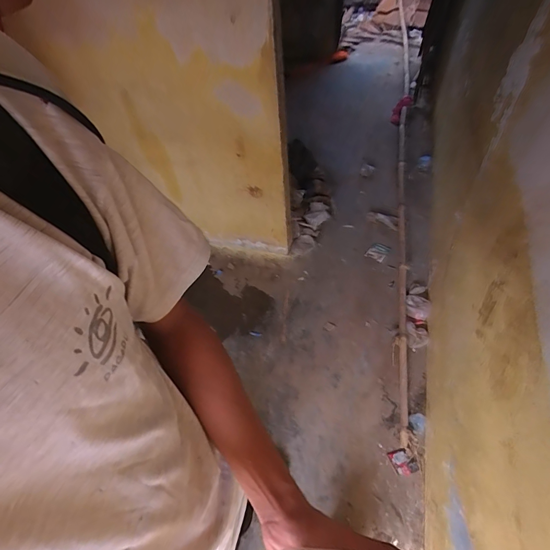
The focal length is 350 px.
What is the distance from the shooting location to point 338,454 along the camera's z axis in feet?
4.387

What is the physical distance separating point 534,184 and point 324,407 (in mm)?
1044

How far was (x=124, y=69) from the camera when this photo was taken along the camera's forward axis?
3.889ft

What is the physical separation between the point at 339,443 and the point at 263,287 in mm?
782

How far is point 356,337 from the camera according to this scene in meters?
1.562

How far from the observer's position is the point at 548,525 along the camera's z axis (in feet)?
1.903

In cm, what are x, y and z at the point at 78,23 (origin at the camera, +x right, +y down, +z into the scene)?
(-62.2, -79.7, 109.5)

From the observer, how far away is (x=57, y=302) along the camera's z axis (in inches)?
7.99

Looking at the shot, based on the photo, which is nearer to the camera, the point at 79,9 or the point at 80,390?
the point at 80,390

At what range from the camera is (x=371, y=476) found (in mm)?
1278

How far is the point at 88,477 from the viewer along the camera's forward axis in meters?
0.249

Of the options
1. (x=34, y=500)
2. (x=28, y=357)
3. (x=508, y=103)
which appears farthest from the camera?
(x=508, y=103)

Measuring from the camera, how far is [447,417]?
3.756ft

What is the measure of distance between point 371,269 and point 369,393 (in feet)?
2.082

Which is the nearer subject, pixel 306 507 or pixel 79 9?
pixel 306 507

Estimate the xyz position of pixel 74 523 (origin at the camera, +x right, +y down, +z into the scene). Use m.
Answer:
(-0.137, 0.169, 0.235)

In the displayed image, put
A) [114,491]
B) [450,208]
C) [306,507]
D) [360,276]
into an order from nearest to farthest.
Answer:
[114,491] → [306,507] → [450,208] → [360,276]

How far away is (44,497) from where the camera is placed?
0.715ft

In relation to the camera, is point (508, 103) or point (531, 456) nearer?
point (531, 456)

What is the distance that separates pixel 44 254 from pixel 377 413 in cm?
141.9

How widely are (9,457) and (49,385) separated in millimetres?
42

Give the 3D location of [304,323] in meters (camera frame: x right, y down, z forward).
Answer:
(0.138, 0.226, 1.622)

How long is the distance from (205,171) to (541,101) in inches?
46.46
